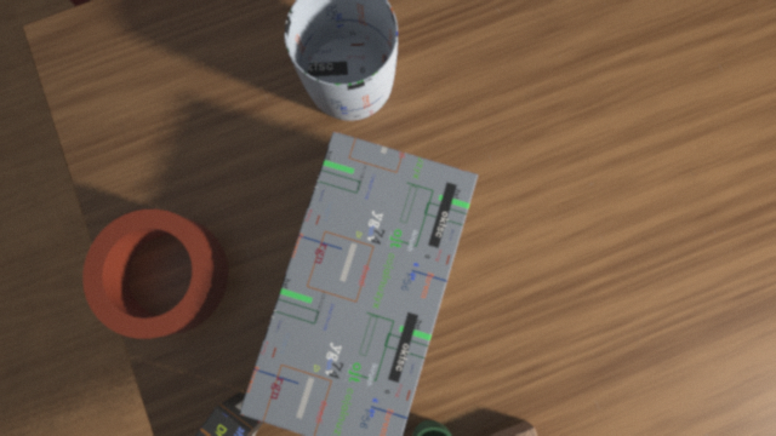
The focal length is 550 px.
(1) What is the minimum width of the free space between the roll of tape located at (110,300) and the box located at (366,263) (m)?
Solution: About 0.064 m.
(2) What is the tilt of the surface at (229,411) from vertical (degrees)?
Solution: About 1°.
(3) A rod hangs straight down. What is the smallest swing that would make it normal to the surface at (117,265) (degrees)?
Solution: About 90°.
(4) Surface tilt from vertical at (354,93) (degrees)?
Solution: About 1°.
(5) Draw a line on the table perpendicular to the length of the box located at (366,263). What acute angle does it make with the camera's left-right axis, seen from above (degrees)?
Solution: About 18°.
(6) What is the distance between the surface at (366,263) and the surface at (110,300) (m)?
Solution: About 0.221 m.
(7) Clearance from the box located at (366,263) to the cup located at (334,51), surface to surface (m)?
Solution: About 0.032 m.
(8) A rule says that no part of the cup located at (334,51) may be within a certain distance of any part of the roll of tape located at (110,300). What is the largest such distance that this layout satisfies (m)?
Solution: About 0.154 m.
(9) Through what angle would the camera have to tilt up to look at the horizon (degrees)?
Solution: About 82°.
